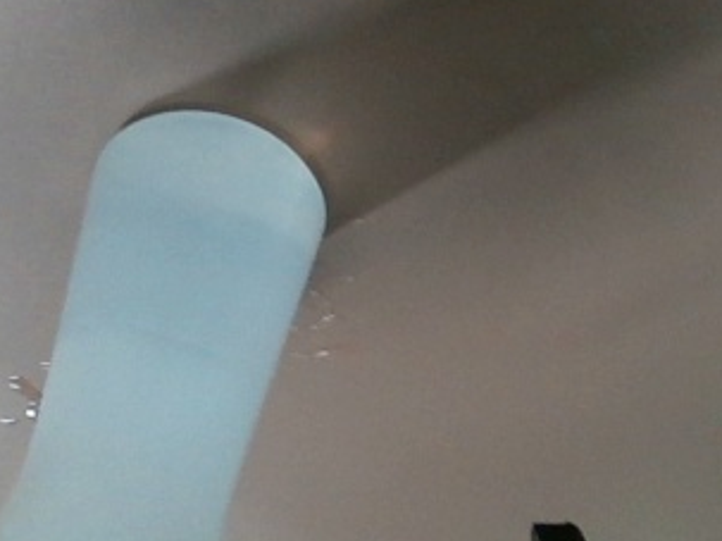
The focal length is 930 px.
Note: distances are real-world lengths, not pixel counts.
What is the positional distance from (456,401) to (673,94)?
6.40 inches

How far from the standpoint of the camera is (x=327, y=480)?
423 millimetres

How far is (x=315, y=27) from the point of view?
23.2cm

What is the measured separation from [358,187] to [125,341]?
8.8cm

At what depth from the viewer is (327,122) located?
25.7 centimetres

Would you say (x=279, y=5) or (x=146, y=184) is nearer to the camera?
(x=279, y=5)

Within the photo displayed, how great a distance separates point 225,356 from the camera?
0.763 feet

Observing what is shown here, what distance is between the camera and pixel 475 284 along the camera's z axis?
11.98 inches

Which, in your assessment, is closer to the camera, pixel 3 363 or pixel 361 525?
pixel 3 363

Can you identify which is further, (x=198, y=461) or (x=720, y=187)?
(x=720, y=187)

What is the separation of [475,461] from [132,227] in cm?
20.7

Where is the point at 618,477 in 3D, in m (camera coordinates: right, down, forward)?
(0.106, 0.085, 0.393)

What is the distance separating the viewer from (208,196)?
0.244m

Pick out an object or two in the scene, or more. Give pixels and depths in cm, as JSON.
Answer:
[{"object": "bottle", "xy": [172, 339], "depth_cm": 22.4}]

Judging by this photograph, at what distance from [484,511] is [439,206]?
202mm

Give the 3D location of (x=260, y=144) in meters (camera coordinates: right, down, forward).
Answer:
(-0.028, -0.036, 0.257)

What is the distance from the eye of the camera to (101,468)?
203 millimetres

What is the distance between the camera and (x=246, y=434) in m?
0.240
